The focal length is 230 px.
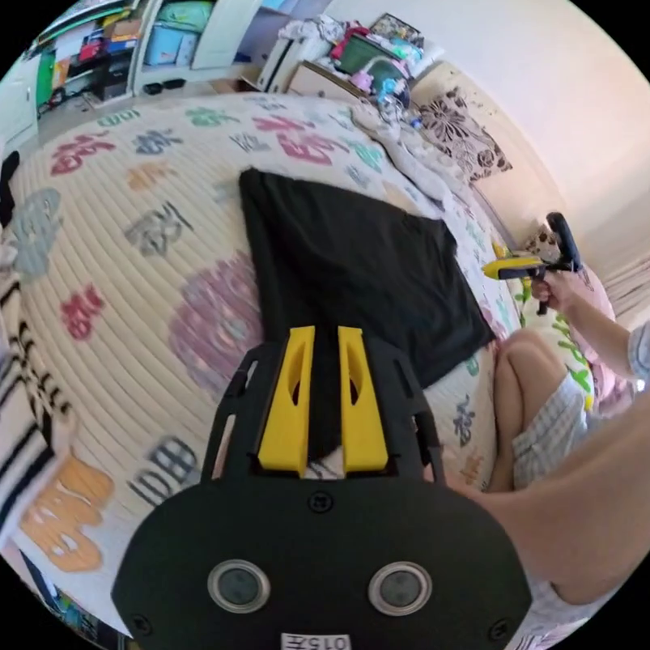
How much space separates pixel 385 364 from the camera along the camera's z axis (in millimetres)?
94

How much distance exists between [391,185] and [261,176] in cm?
36.3

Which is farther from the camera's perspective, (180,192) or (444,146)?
(444,146)

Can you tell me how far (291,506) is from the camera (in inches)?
1.75

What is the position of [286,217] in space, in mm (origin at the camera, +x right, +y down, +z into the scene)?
(-45, -128, 250)

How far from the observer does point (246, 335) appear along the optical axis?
18.9cm

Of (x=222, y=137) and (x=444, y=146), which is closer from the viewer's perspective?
(x=222, y=137)

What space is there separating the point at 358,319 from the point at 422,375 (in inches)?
4.77

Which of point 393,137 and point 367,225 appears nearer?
point 367,225

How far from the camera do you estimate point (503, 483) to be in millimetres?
299

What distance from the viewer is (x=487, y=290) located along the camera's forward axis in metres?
0.563

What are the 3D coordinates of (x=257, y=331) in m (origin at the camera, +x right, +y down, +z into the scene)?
(-0.059, 0.006, 0.195)

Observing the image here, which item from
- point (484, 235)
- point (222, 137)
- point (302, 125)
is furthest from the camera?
point (484, 235)

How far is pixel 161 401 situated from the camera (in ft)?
0.469

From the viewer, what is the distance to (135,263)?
0.158 meters

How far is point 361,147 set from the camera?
0.479m

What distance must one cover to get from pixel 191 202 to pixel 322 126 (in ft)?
1.543

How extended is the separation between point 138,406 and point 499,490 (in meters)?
0.582

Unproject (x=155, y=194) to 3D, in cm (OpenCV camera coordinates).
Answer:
(-18.4, -14.1, 18.1)

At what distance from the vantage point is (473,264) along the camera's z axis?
57.7cm

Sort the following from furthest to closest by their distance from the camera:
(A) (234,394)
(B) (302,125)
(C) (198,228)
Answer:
(B) (302,125) → (C) (198,228) → (A) (234,394)

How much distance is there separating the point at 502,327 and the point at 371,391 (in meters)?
0.666

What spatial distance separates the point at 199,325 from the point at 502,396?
544 millimetres
